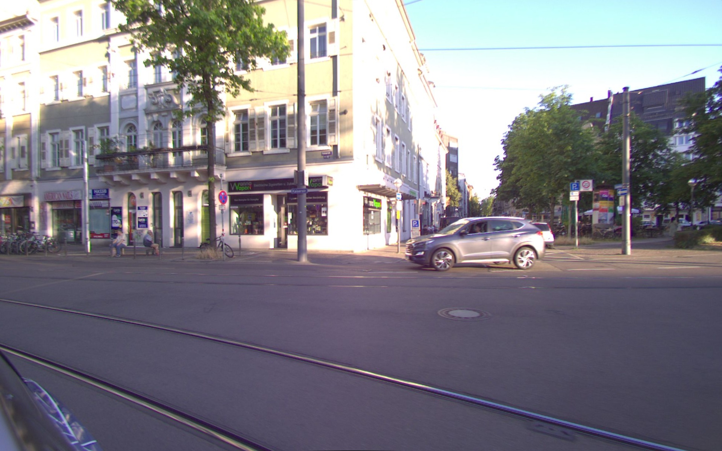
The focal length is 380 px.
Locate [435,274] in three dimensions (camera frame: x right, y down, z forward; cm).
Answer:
(236, 145, 1104)

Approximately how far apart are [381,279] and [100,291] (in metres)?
6.67

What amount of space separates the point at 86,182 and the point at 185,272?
497 inches

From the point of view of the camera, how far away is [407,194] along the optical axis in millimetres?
25573

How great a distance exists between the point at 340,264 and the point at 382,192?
7279 millimetres

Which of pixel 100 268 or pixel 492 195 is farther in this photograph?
pixel 492 195

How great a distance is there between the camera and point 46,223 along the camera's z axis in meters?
25.9

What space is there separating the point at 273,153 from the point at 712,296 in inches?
697

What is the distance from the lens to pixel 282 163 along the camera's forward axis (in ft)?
64.9

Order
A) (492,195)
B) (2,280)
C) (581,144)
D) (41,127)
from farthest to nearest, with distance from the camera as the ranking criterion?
(492,195) → (41,127) → (581,144) → (2,280)

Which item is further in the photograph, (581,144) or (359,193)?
(581,144)

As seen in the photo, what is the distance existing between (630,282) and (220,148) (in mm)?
19285

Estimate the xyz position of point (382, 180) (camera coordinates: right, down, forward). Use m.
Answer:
(1.76, -2.73, 23.96)

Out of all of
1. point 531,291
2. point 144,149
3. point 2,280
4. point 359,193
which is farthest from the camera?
point 144,149

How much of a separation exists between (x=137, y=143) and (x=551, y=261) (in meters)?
23.4

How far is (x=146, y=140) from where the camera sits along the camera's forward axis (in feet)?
75.0

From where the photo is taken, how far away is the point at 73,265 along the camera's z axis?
15288 mm

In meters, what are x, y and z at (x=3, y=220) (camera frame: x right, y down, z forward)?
(-26.30, -0.24, 28.04)

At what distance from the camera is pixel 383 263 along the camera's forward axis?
1498cm

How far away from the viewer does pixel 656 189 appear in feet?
90.9

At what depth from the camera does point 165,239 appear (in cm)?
2236

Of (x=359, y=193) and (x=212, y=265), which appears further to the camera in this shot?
(x=359, y=193)

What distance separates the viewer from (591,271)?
458 inches
